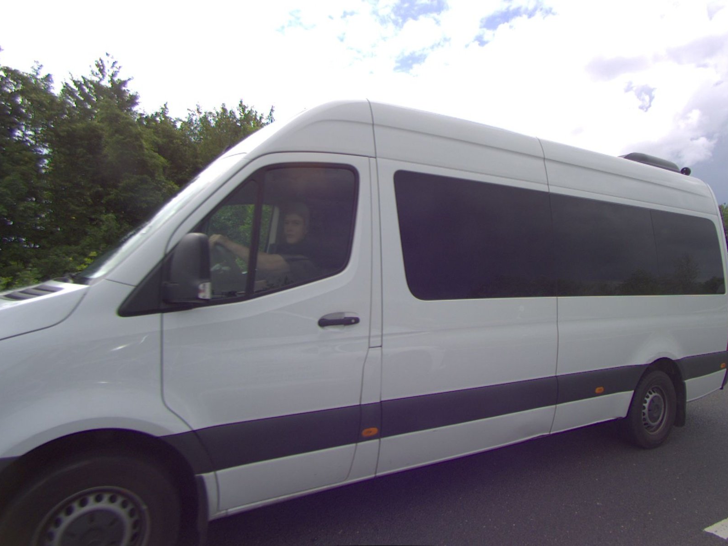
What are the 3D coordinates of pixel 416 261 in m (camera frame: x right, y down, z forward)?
(0.30, -0.06, 2.50)

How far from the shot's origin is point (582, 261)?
11.4ft

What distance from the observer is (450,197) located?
294cm

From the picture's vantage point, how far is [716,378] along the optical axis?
4.49 metres

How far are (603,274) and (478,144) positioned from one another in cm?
147

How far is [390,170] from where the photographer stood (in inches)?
133

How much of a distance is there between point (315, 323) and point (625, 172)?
10.6ft

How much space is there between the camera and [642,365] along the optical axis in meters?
3.82

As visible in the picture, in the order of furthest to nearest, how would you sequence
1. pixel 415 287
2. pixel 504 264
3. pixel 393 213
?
1. pixel 504 264
2. pixel 393 213
3. pixel 415 287

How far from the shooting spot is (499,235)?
3060 millimetres

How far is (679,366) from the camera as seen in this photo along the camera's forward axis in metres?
4.10

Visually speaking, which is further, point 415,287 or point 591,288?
point 591,288

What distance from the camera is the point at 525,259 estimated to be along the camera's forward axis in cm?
318

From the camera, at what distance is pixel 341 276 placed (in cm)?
256

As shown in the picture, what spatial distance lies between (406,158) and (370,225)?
1008 millimetres

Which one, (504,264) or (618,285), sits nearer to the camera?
(504,264)

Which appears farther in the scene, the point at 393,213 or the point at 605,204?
the point at 605,204

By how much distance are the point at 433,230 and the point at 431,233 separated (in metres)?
0.23

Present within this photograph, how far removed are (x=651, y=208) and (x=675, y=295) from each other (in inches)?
33.1

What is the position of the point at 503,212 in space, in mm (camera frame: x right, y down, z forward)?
(986, -408, 3120)

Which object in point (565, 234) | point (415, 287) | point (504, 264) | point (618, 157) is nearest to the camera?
point (415, 287)

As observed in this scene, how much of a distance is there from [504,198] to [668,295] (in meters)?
2.16

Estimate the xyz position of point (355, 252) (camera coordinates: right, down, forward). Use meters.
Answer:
(-0.04, -0.11, 2.62)
